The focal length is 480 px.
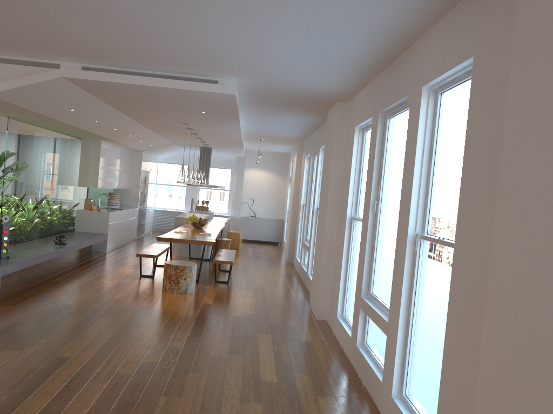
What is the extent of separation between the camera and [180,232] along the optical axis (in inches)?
319

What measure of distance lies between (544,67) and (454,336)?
1.37 m

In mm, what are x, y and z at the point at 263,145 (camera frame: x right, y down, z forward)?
(-325, -1582, 12253)

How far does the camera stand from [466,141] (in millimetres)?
2483

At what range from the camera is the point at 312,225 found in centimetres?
802

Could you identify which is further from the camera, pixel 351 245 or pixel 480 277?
pixel 351 245

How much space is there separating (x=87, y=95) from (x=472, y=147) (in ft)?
16.1

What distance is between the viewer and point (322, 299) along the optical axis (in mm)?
5952

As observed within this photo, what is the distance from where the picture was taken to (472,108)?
8.02ft

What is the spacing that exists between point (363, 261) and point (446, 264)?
1628mm

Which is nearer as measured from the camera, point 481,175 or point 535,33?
point 535,33

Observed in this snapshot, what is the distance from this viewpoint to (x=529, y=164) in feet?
5.52

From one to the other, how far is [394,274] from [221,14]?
7.19 feet

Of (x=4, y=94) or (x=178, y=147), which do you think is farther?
(x=178, y=147)

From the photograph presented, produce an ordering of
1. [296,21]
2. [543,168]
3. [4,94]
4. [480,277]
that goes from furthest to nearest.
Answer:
1. [4,94]
2. [296,21]
3. [480,277]
4. [543,168]

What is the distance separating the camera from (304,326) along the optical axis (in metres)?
5.60

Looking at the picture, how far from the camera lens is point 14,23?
153 inches

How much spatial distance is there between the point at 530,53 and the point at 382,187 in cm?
255

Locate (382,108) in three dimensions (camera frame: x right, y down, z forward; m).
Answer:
(0.93, -0.87, 4.22)

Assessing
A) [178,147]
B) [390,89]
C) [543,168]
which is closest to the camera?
[543,168]

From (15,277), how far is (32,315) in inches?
72.6

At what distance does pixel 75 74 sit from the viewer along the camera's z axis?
496 cm

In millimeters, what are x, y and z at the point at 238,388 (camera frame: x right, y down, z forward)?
(-289, 1401, 3693)
